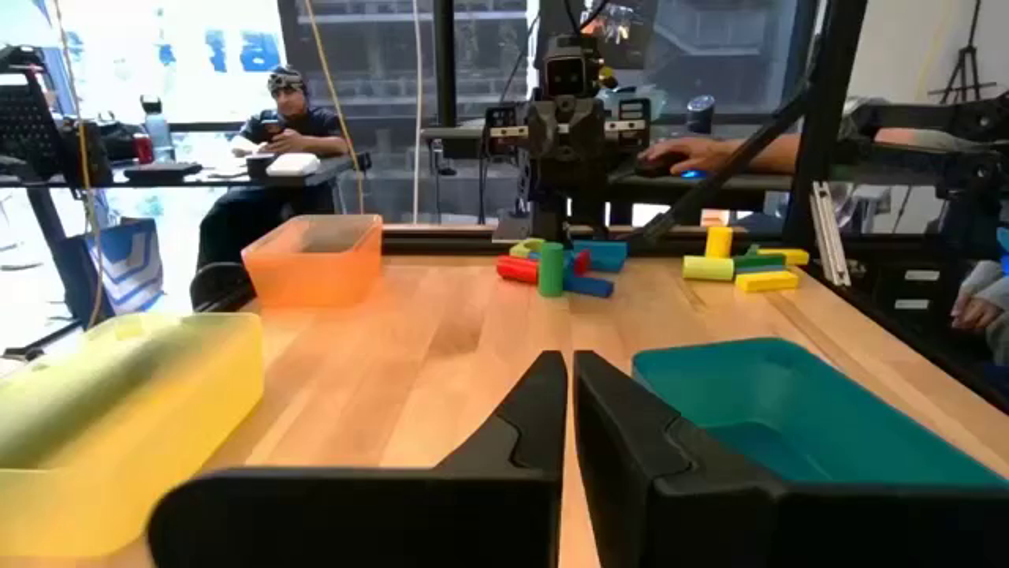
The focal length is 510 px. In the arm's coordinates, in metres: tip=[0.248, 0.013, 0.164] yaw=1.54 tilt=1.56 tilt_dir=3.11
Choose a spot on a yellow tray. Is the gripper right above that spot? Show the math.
Yellow tray: pixel (128, 387)
Where the gripper would land: below the picture
Gap right in the picture: about -0.326 m
Gap up in the picture: about 0.261 m
Picture right, in the arm's axes = (cos(yaw), sin(yaw)) = (cos(1.54), sin(1.54)) = (0.031, 1.000)
Picture up, in the arm's axes = (-sin(yaw), cos(yaw)) = (-1.000, 0.031)
Move = gap right * picture right + gap up * picture up = -0.326 * (0.031, 1.000) + 0.261 * (-1.000, 0.031) = (-0.271, -0.318) m
Goal = tip + move = (0.248, 0.013) + (-0.271, -0.318) = (-0.023, -0.305) m
Length of the move = sqrt((-0.271)^2 + (-0.318)^2) = 0.418 m
Lined up (within 0.02 m)? 0.418 >= 0.02, so no
